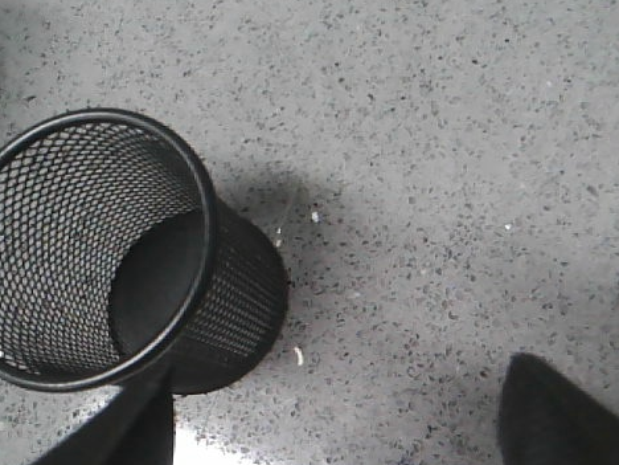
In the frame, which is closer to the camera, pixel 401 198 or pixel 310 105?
pixel 401 198

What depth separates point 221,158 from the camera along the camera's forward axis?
30.7 cm

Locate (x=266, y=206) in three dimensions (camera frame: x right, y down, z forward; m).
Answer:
(-0.019, -0.012, 0.295)

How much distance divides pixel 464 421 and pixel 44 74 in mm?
267

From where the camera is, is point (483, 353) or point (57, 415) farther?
point (57, 415)

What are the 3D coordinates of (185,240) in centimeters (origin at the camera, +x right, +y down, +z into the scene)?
(-5.5, 0.4, 29.4)

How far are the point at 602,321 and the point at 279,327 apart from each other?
0.13 metres

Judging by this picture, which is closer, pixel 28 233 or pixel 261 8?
pixel 28 233

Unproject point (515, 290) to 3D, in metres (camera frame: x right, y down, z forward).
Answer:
(0.084, 0.024, 0.261)

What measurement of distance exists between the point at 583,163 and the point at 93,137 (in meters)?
0.20

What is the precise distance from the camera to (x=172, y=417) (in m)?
0.11

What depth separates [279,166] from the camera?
300mm

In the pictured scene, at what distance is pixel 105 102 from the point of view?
12.99 inches

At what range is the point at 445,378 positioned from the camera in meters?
0.26

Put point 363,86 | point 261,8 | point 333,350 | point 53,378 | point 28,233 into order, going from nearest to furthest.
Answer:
point 53,378
point 28,233
point 333,350
point 363,86
point 261,8

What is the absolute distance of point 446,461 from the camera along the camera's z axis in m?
0.25

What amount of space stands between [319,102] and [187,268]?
9.8 cm

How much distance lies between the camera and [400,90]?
299 millimetres

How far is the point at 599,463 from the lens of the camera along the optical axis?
0.251 feet

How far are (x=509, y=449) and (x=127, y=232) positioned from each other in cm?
21.8

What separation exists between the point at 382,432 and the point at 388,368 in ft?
0.08

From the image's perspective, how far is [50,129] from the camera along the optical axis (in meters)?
0.21

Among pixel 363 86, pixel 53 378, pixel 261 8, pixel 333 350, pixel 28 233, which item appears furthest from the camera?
pixel 261 8
